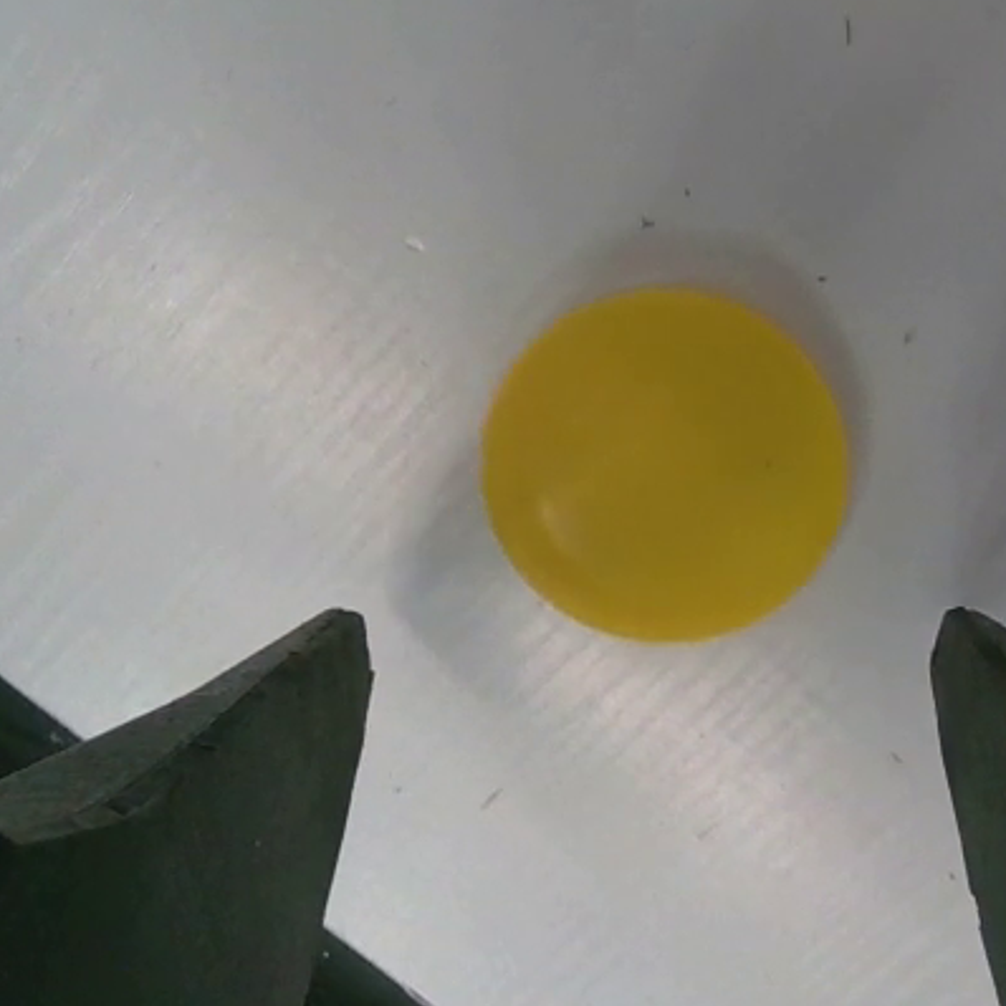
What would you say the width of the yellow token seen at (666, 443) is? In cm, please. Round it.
5
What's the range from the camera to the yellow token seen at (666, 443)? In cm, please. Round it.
15
